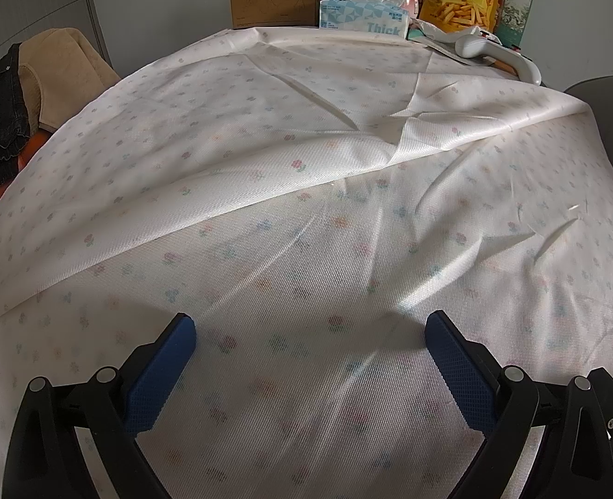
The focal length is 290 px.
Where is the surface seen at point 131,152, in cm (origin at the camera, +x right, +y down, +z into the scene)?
(-14.1, -7.5, 18.8)

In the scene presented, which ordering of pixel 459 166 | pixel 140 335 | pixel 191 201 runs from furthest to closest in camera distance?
pixel 459 166, pixel 191 201, pixel 140 335

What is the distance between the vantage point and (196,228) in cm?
14.5

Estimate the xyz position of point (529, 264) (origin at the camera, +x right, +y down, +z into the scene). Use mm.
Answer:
(129, 11, 128)

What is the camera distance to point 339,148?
15.8cm

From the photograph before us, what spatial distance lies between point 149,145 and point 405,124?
195 mm

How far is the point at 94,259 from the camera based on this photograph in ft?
0.417

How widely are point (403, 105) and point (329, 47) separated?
18.4cm

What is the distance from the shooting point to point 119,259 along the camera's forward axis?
13.4 centimetres

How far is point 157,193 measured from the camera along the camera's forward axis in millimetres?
141

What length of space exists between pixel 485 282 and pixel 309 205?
0.335 feet

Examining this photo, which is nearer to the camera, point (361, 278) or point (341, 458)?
point (341, 458)

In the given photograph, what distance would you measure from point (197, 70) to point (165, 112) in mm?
98

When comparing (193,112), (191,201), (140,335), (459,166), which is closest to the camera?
(140,335)

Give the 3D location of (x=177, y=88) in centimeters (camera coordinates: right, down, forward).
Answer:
(-14.2, -17.4, 25.2)

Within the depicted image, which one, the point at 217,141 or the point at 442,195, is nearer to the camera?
the point at 442,195

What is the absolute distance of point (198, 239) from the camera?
0.141 metres

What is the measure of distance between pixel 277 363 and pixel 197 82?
0.291 metres

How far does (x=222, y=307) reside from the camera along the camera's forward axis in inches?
4.79

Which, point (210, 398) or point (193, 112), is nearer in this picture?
point (210, 398)

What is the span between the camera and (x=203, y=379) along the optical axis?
104 millimetres

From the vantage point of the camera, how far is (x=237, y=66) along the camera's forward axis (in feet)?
0.891

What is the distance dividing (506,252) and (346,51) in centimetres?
31.1
